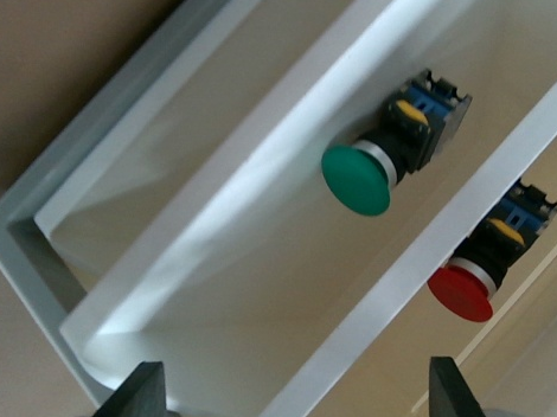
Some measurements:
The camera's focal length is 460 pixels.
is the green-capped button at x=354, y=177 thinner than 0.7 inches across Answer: No.
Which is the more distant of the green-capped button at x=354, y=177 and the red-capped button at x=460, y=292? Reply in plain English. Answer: The red-capped button is more distant.
